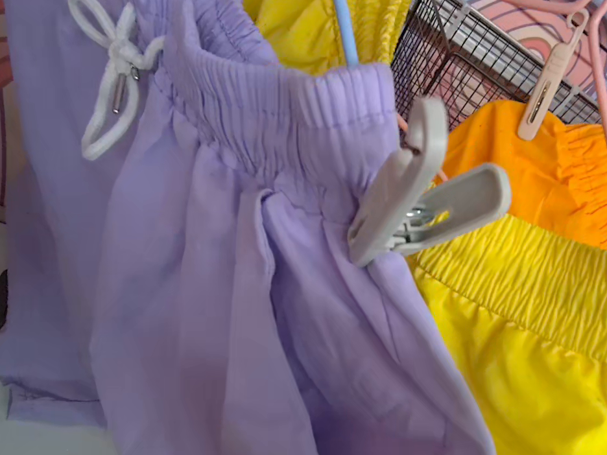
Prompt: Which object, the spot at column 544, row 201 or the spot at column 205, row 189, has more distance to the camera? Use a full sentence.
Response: Out of the spot at column 544, row 201 and the spot at column 205, row 189, the one further from the camera is the spot at column 544, row 201.

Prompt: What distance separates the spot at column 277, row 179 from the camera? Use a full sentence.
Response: The range from the camera to the spot at column 277, row 179 is 6.3 inches.

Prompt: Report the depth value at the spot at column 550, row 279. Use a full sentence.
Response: The spot at column 550, row 279 is at a depth of 7.5 inches.

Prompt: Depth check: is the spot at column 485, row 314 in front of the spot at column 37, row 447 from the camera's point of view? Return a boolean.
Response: true

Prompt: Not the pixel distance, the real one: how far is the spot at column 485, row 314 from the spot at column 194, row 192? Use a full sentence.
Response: The actual distance between the spot at column 485, row 314 and the spot at column 194, row 192 is close to 5.8 inches.

